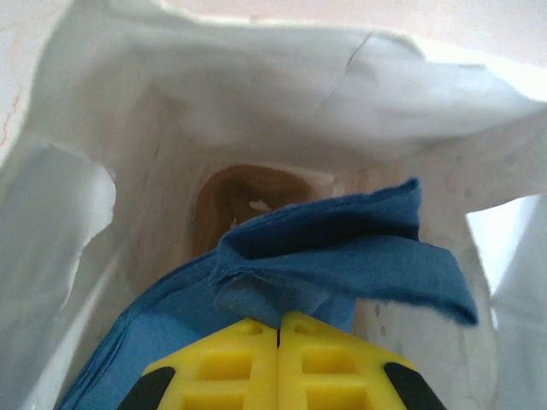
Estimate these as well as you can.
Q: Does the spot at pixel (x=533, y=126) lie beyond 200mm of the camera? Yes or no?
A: No
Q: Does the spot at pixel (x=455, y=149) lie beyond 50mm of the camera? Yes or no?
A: Yes
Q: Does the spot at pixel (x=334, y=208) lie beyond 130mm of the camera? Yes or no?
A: No
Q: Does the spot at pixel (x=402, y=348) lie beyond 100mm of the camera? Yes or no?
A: Yes
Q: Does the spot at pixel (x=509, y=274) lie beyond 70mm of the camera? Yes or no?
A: Yes
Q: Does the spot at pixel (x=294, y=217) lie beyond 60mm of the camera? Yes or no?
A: Yes
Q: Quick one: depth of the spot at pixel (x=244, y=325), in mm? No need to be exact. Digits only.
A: 81
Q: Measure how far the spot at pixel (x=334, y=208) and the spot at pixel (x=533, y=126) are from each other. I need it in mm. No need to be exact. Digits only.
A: 55
